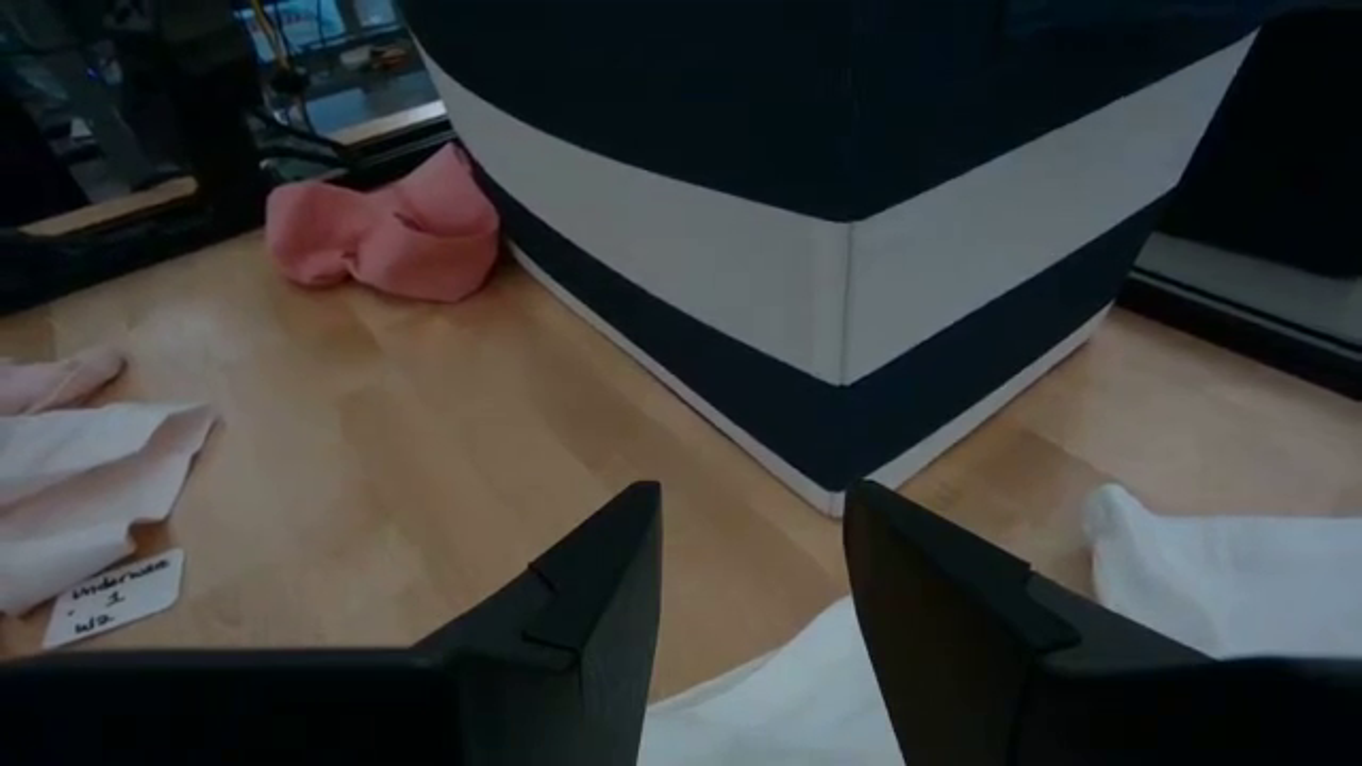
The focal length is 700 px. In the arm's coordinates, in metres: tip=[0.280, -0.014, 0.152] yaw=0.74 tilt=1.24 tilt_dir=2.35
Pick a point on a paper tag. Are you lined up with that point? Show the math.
Paper tag: pixel (124, 592)
Going straight down, the gripper lands: below the picture
Error right in the picture: about -0.279 m
Error up in the picture: about 0.101 m
Picture right, in the arm's axes = (cos(yaw), sin(yaw)) = (cos(0.74), sin(0.74)) = (0.738, 0.674)
Picture up, in the arm's axes = (-sin(yaw), cos(yaw)) = (-0.674, 0.738)
Move = error right * picture right + error up * picture up = -0.279 * (0.738, 0.674) + 0.101 * (-0.674, 0.738) = (-0.274, -0.114) m
Target = tip + move = (0.280, -0.014) + (-0.274, -0.114) = (0.006, -0.128) m
Length of the move = sqrt((-0.274)^2 + (-0.114)^2) = 0.297 m
Lined up (within 0.02 m)? 0.297 >= 0.02, so no
